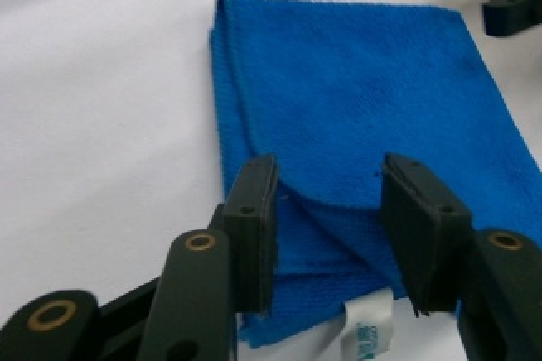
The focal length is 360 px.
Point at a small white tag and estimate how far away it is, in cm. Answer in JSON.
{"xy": [368, 330], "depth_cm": 13.2}
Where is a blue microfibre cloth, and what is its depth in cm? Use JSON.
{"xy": [353, 81], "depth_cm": 18.6}
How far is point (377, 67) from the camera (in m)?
0.193
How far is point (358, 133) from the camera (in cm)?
17.5
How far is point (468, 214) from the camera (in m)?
0.072
